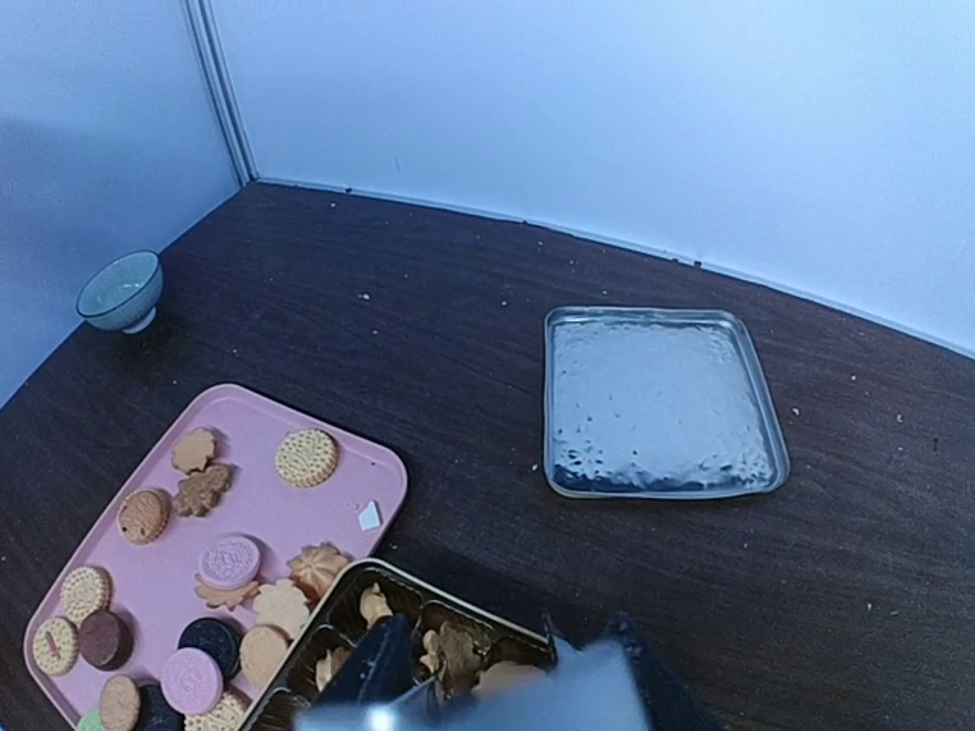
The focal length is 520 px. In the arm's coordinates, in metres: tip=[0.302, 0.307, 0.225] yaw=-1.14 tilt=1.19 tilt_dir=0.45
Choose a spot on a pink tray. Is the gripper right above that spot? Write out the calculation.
Pink tray: pixel (285, 518)
Where the gripper would land: (525, 722)
Offset right in the image ~ -0.165 m
Offset up in the image ~ 0.131 m
Image right, in the arm's axes = (cos(yaw), sin(yaw)) = (cos(-1.14), sin(-1.14)) = (0.418, -0.909)
Image up, in the arm's axes = (-sin(yaw), cos(yaw)) = (0.909, 0.418)
Move = offset right * image right + offset up * image up = -0.165 * (0.418, -0.909) + 0.131 * (0.909, 0.418) = (0.050, 0.205) m
Target = tip + move = (0.302, 0.307) + (0.050, 0.205) = (0.352, 0.512) m
Distance to move = sqrt(0.050**2 + 0.205**2) = 0.211 m
Lined up (within 0.02 m)? 0.211 >= 0.02, so no
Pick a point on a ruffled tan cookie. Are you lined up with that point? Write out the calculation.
Ruffled tan cookie: pixel (316, 567)
Where the gripper would land: (525, 722)
Offset right in the image ~ -0.132 m
Offset up in the image ~ 0.093 m
Image right, in the arm's axes = (cos(yaw), sin(yaw)) = (cos(-1.14), sin(-1.14)) = (0.418, -0.909)
Image up, in the arm's axes = (-sin(yaw), cos(yaw)) = (0.909, 0.418)
Move = offset right * image right + offset up * image up = -0.132 * (0.418, -0.909) + 0.093 * (0.909, 0.418) = (0.029, 0.159) m
Target = tip + move = (0.302, 0.307) + (0.029, 0.159) = (0.331, 0.466) m
Distance to move = sqrt(0.029**2 + 0.159**2) = 0.162 m
Lined up (within 0.02 m)? 0.162 >= 0.02, so no
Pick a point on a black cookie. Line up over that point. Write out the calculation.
Black cookie: pixel (210, 635)
Where the gripper would land: (525, 722)
Offset right in the image ~ -0.197 m
Offset up in the image ~ 0.036 m
Image right, in the arm's axes = (cos(yaw), sin(yaw)) = (cos(-1.14), sin(-1.14)) = (0.418, -0.909)
Image up, in the arm's axes = (-sin(yaw), cos(yaw)) = (0.909, 0.418)
Move = offset right * image right + offset up * image up = -0.197 * (0.418, -0.909) + 0.036 * (0.909, 0.418) = (-0.050, 0.194) m
Target = tip + move = (0.302, 0.307) + (-0.050, 0.194) = (0.252, 0.501) m
Distance to move = sqrt((-0.050)**2 + 0.194**2) = 0.200 m
Lined up before the move (within 0.02 m)? 0.200 >= 0.02, so no
